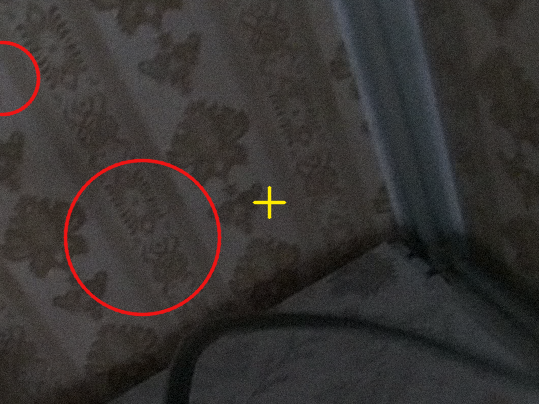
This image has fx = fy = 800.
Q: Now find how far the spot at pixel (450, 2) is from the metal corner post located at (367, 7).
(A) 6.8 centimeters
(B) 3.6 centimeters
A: A
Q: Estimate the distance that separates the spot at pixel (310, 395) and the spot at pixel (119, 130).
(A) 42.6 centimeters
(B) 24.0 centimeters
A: B
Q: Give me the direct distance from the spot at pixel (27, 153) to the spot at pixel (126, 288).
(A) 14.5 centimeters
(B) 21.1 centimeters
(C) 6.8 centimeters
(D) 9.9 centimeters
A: A
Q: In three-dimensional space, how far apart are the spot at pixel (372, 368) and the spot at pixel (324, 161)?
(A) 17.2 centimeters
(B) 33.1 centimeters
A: A
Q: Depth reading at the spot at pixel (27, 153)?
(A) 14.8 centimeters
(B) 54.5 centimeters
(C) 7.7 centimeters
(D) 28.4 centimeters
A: B
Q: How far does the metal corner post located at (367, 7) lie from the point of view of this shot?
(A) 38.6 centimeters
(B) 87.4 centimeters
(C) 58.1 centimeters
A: C
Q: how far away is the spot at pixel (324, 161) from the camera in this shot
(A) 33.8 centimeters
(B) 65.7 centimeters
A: B
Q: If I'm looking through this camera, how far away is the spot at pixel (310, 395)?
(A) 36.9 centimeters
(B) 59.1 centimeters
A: B
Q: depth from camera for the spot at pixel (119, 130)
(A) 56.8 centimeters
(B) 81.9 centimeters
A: A
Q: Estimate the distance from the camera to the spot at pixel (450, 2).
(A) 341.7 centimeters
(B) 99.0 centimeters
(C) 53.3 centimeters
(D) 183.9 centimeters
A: C
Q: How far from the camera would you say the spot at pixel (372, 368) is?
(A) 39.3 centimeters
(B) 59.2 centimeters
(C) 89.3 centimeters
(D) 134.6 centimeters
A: B
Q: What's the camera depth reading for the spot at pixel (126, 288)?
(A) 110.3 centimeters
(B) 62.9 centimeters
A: B
